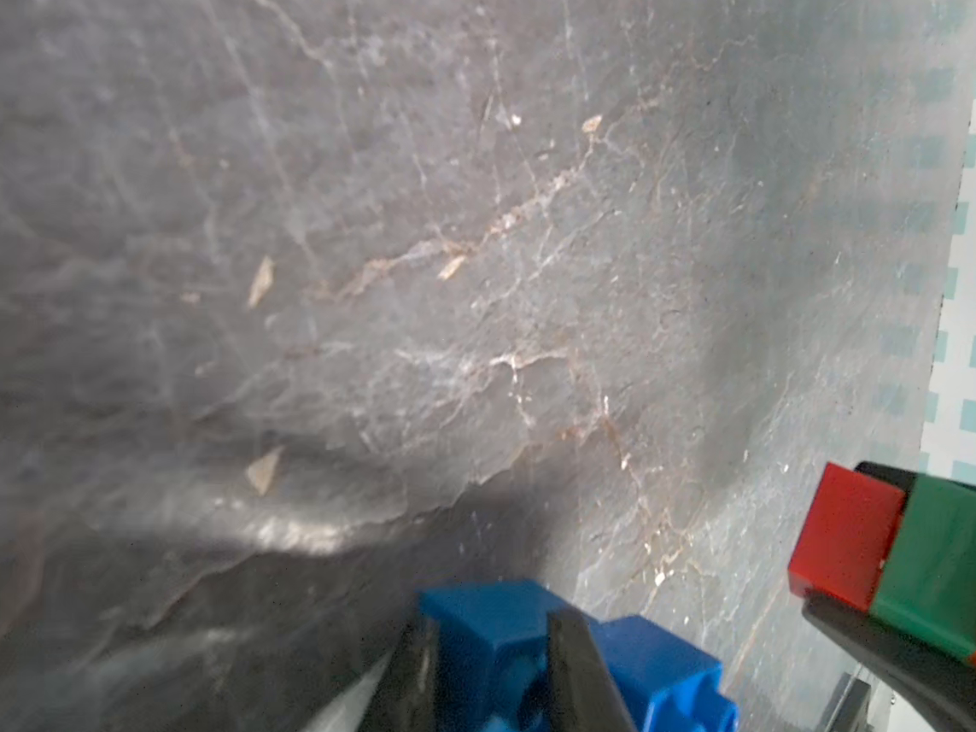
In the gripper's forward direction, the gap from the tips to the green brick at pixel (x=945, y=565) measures three centimetres.
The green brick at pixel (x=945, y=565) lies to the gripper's right.
